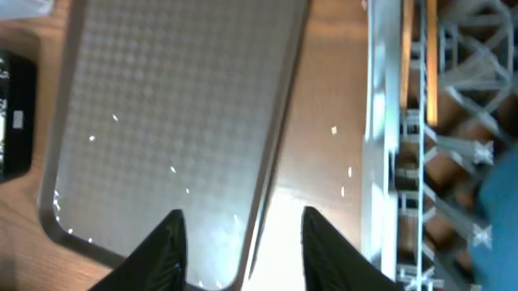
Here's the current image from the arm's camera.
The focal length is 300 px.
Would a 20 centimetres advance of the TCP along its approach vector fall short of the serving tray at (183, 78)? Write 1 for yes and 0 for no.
1
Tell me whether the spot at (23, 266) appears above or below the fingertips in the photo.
below
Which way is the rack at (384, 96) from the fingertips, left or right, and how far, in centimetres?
right 9.4 centimetres
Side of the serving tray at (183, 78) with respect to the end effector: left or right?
left
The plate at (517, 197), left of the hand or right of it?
right
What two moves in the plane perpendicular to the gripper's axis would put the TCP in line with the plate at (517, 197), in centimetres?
right 16.3 centimetres / down 4.4 centimetres
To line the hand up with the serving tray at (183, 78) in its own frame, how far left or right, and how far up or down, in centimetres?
left 7.4 centimetres / down 2.8 centimetres
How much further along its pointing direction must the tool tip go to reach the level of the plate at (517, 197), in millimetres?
74 millimetres
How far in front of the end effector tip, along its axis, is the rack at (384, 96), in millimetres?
124 millimetres
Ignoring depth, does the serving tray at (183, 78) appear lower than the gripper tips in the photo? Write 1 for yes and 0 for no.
0
